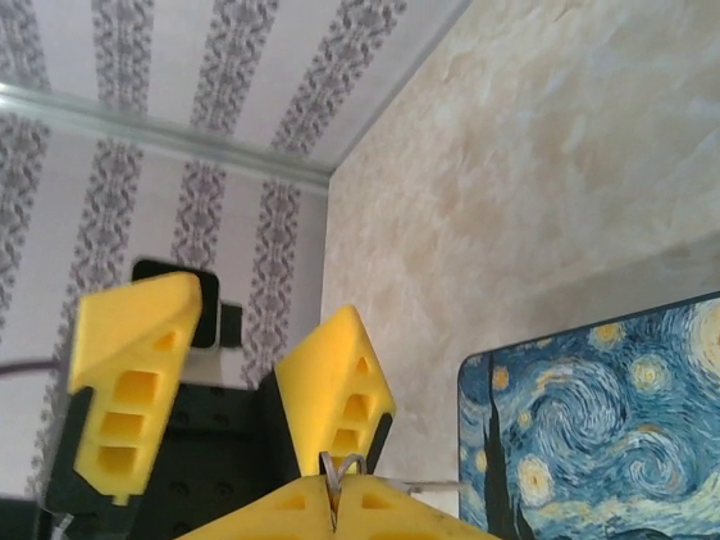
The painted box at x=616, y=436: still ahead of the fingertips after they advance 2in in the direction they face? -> Yes.
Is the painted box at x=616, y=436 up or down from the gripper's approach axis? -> Down.
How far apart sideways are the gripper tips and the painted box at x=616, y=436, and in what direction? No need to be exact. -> Right: 4in.
